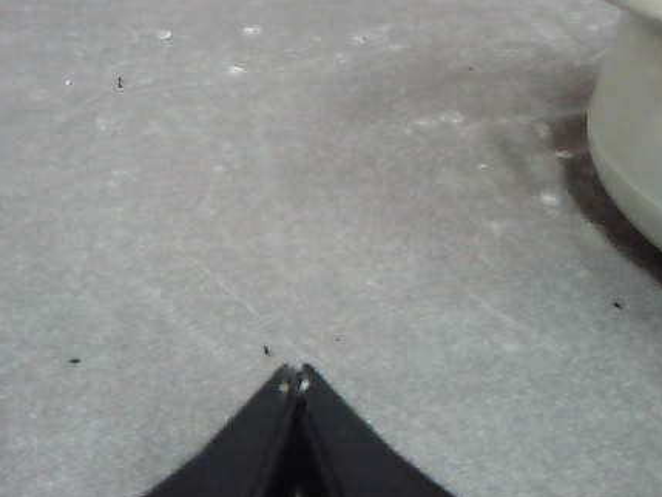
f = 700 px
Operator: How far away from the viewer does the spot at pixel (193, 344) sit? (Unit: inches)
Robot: approximately 11 in
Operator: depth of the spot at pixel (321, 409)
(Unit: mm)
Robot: approximately 109 mm
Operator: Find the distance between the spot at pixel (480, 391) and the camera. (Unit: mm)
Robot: approximately 257 mm
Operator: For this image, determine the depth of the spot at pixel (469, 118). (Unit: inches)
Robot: approximately 17 in
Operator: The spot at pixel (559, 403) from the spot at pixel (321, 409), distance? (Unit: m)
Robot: approximately 0.17 m
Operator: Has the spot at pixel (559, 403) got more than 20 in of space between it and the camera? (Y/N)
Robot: N
